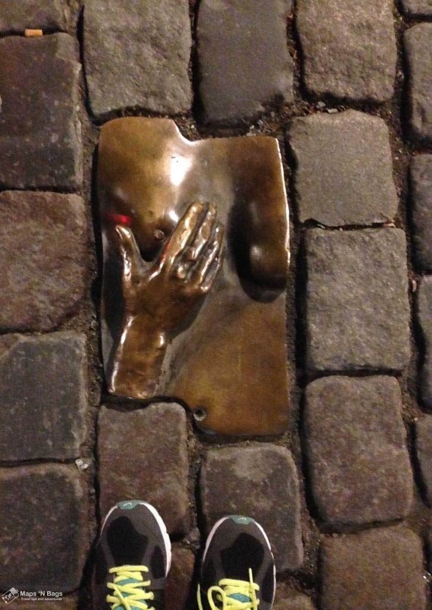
Q1. Could you estimate how far the stone paving block at (357, 450) is from the camera (inches)? A rough figure will do.
A1. Approx. 45 inches.

Q2. Based on this photo, what's the distance between the bronze sculpture at (195, 273) and the stone paving block at (357, 450) (inches)? A rough figure will do.
A2. Approx. 13 inches.

Q3. The bronze hand at (162, 294) is how far from the camera (inches)? A rough figure will do.
A3. Approx. 42 inches.

Q4. Is the bronze sculpture at (195, 273) nearer than 70 inches to the camera or not?
A4. Yep.

Q5. For the log: distance between the surface at (59, 125) and the bronze hand at (162, 294) (inches)? A rough figure will do.
A5. Approx. 11 inches.

Q6. depth from camera for the surface at (59, 125)
Give it in inches. A rough figure will do.
A6. Approx. 44 inches.

